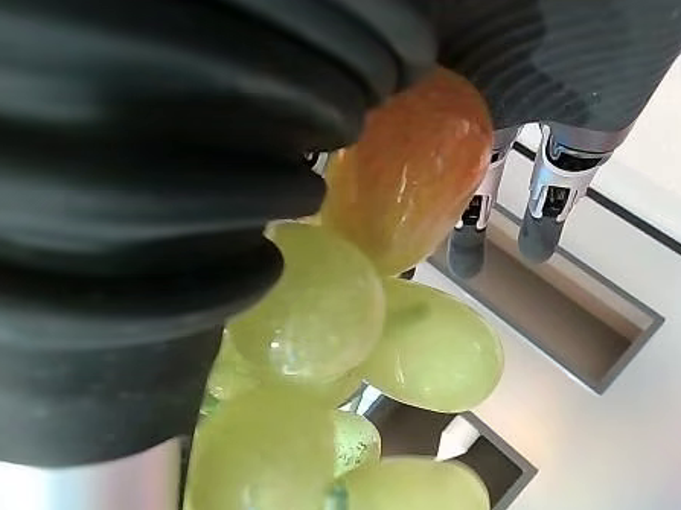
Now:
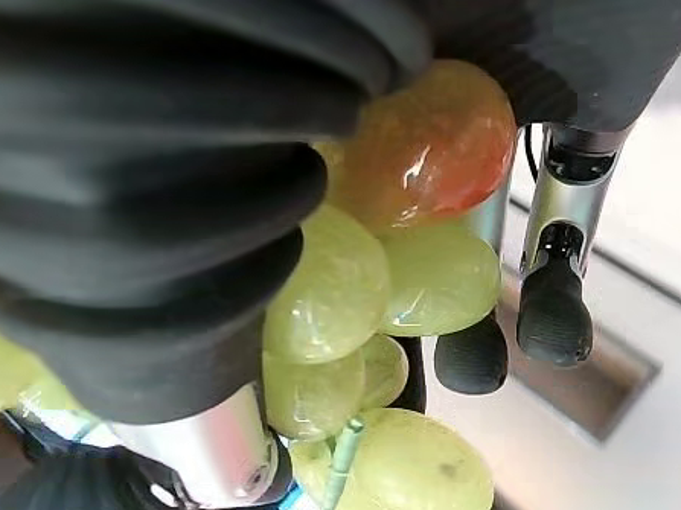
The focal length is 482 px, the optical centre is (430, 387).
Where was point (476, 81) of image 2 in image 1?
moved
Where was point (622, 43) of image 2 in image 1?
on the gripper
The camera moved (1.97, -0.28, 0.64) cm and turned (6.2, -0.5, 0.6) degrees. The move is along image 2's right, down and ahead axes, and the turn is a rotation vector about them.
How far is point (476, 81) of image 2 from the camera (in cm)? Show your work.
In image 1: it moved, so can't triangulate
Depth by eye ≈ 8.5 cm
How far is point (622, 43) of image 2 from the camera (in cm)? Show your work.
In image 1: it moves with the camera, so can't triangulate
Depth by eye ≈ 7.8 cm
